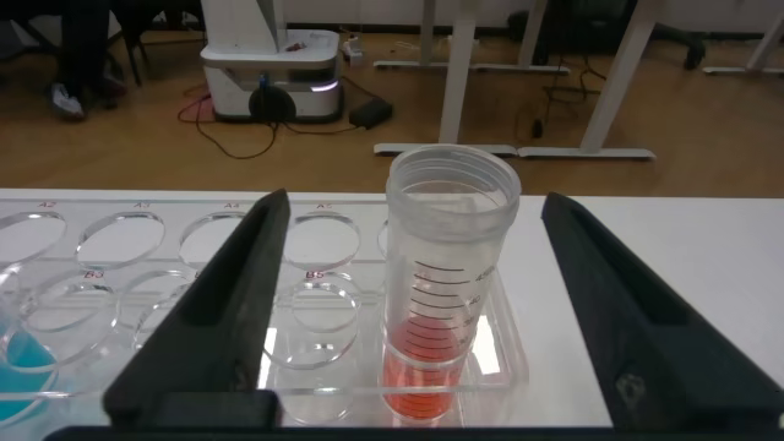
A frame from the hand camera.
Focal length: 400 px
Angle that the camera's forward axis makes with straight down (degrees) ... 48
